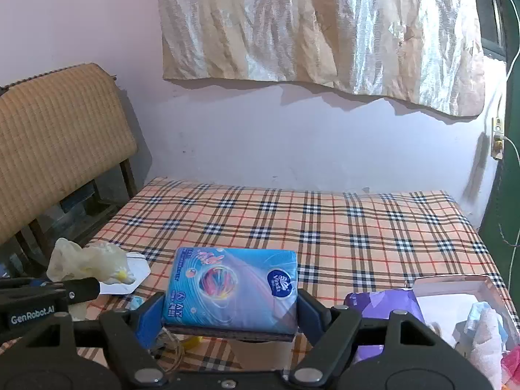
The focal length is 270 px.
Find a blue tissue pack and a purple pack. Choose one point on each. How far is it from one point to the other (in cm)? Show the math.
Blue tissue pack: pixel (240, 293), depth ≈ 12.6 cm
Purple pack: pixel (376, 303), depth ≈ 27.5 cm
Offset across the image ≈ 17.4 cm
Depth offset = 27.5 - 12.6 = 14.9 cm
Distance = √(offset across the image² + depth offset²) = √(17.4² + 14.9²) = 22.9 cm
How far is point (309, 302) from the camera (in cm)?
11.3
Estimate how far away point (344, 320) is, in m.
0.082
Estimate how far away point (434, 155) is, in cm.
81.7
